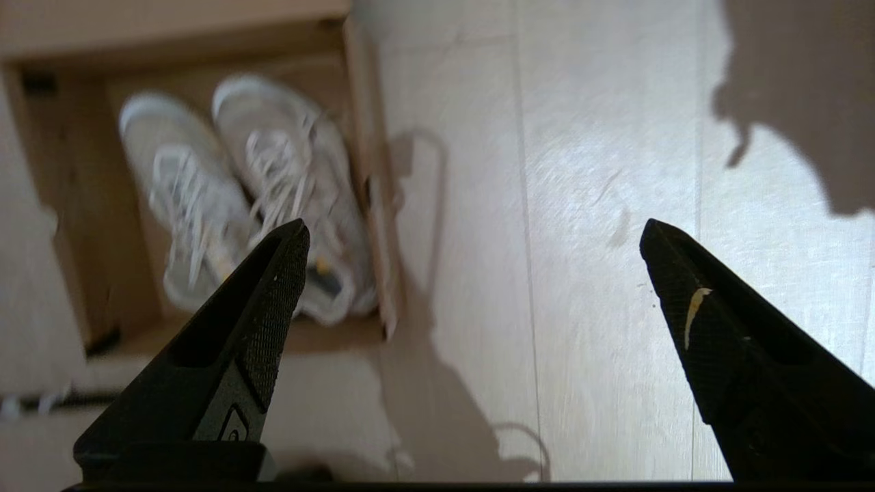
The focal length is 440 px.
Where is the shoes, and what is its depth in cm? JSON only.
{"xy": [239, 191], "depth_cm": 47.9}
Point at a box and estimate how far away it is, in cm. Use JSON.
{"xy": [372, 206], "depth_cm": 41.2}
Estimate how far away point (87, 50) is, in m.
0.39
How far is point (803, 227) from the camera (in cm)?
53.2
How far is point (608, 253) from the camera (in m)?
0.55
